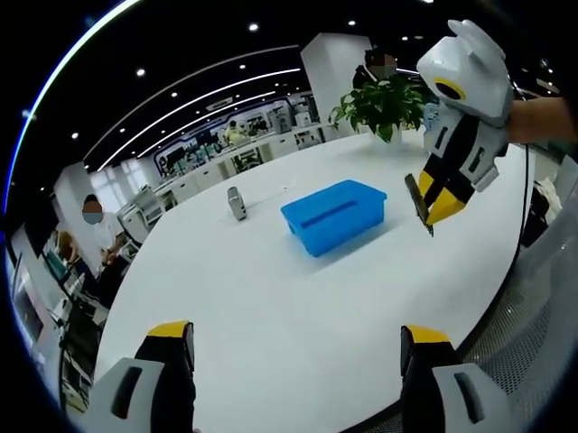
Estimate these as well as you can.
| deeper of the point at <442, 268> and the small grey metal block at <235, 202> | The small grey metal block at <235, 202>. |
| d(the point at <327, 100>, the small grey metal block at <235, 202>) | 3.26 m. |
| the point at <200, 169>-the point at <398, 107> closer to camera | The point at <398, 107>. |
